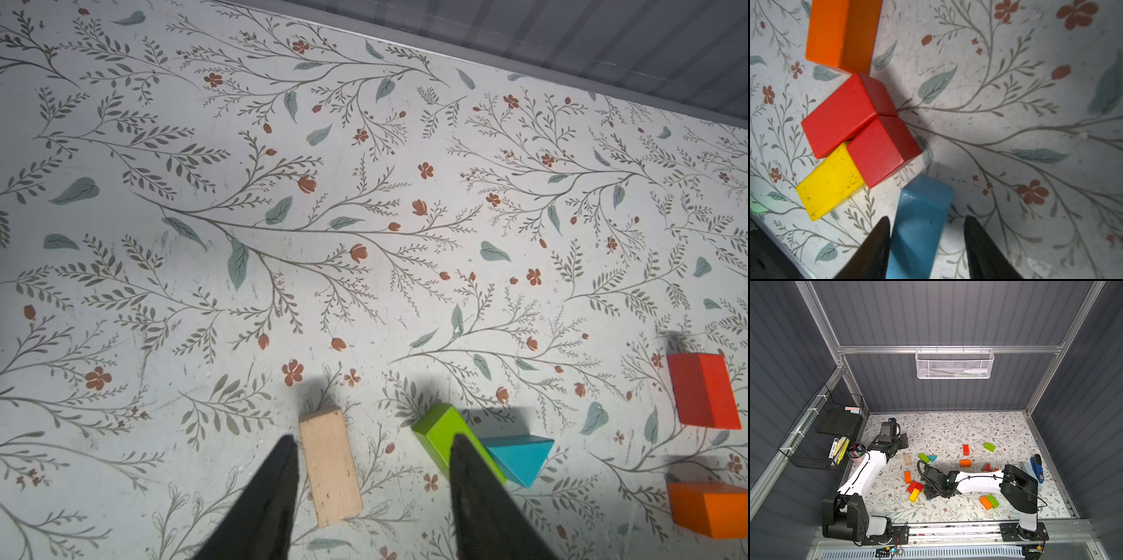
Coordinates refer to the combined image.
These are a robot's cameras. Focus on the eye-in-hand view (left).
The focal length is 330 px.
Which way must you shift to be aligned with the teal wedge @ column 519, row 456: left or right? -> Easy: right.
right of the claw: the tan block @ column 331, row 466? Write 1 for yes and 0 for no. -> 0
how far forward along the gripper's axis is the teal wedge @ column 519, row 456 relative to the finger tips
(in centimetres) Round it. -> It's 9 centimetres.
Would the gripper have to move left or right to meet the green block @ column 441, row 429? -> Looks like right.
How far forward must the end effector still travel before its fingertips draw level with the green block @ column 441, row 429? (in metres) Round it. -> About 0.09 metres, forward only.
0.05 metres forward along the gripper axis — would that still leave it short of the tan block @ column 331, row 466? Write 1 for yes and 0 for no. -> 1
